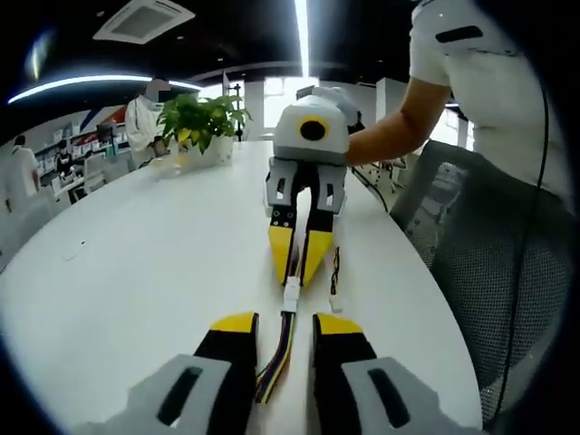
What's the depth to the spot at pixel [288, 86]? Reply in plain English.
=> The z-distance from the camera to the spot at pixel [288, 86] is 4195 mm.
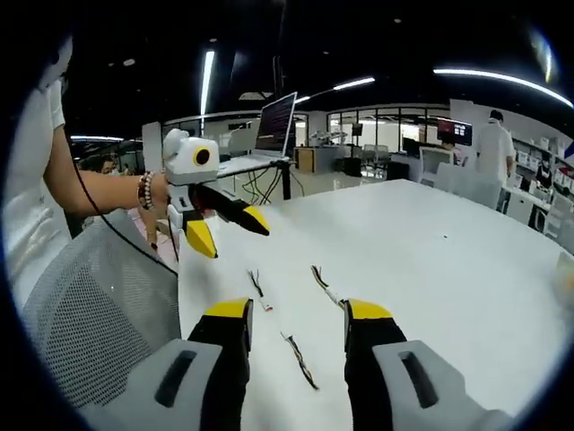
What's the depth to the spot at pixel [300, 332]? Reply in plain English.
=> The z-distance from the camera to the spot at pixel [300, 332] is 210 mm.
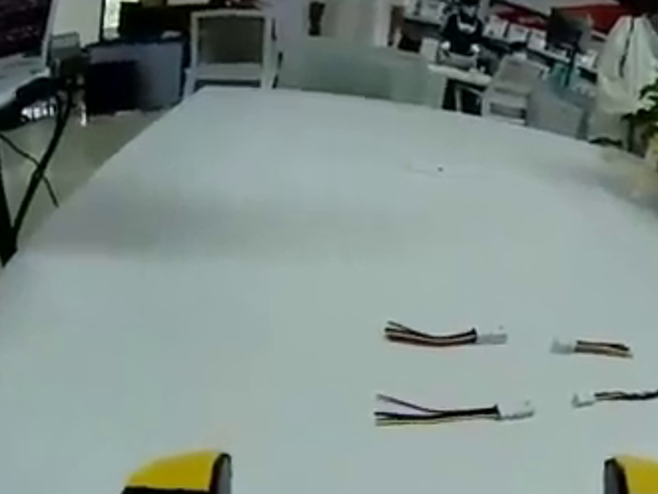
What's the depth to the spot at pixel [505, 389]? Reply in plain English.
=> The z-distance from the camera to the spot at pixel [505, 389] is 248 mm.
